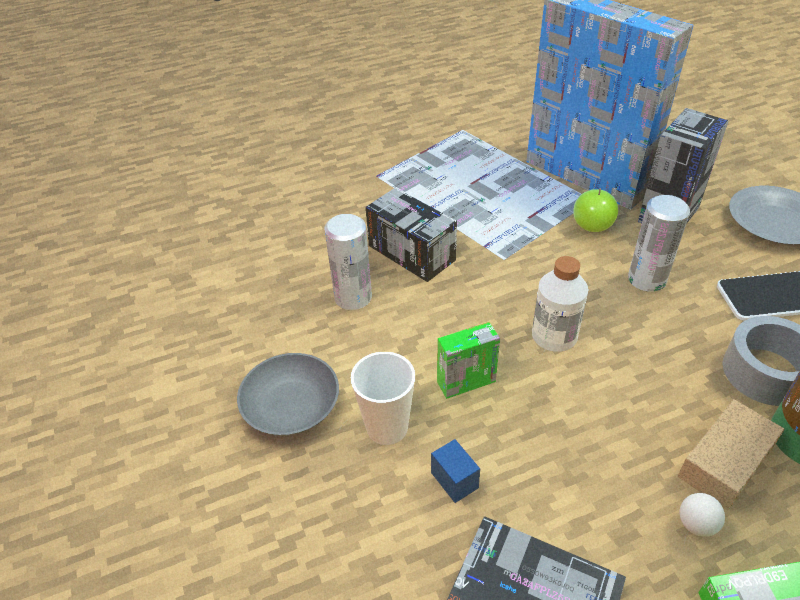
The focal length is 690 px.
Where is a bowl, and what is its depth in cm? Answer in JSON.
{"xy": [288, 394], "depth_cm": 86.2}
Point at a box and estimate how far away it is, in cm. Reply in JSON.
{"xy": [604, 93], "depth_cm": 102.0}
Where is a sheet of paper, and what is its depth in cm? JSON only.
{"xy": [484, 192], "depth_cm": 114.7}
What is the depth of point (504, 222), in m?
1.090
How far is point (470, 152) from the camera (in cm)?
123.1
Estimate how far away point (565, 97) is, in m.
1.073
